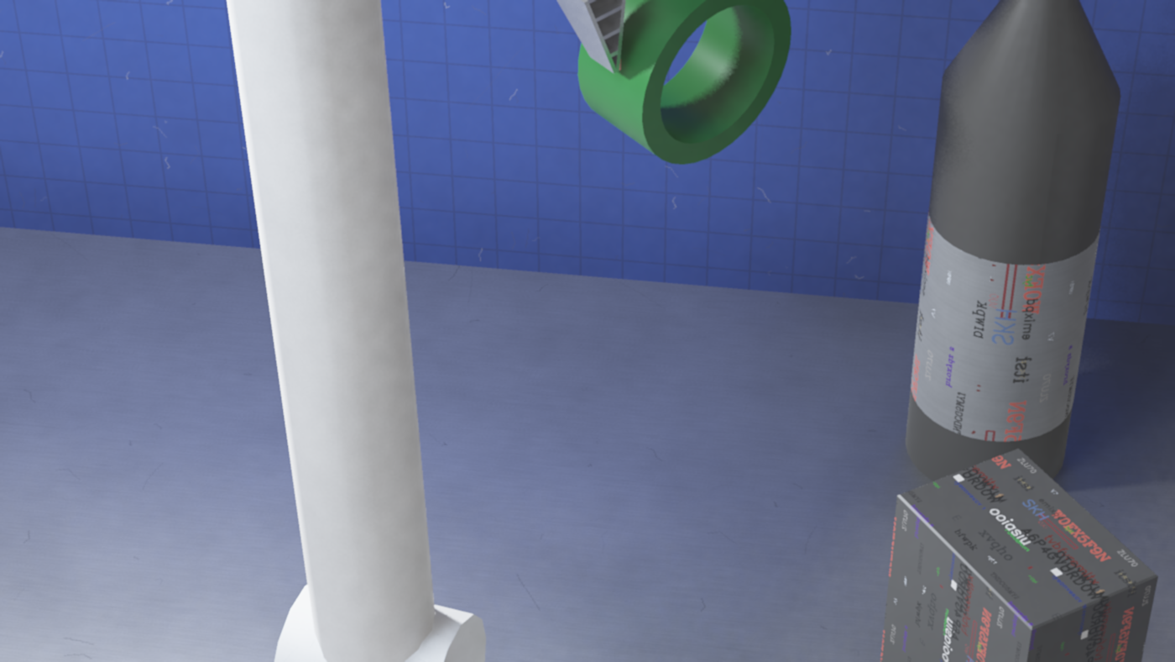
- Range to the surface at (581, 75) in mm? Roughly is fine. Number only.
= 1134
- Please tell me whether the surface at (320, 323) or the surface at (989, 649) is farther from the camera.
= surface at (989, 649)
- the surface at (1164, 10) or the surface at (368, 24) nearer to camera
= surface at (368, 24)
- How much distance separates the camera from the surface at (42, 237) in mm? Roughly is fine. Number only.
= 1453
- Give the depth of the surface at (980, 428) relative to the camera. (in mm) Roughly is fine. Number only.
= 1222
- How far does the surface at (581, 75) sit from the surface at (1164, 10) in mm? Roughly is fine. Number only.
= 379
- distance the surface at (368, 24) and the surface at (989, 649)
(in mm) Roughly is fine. Number only.
= 418
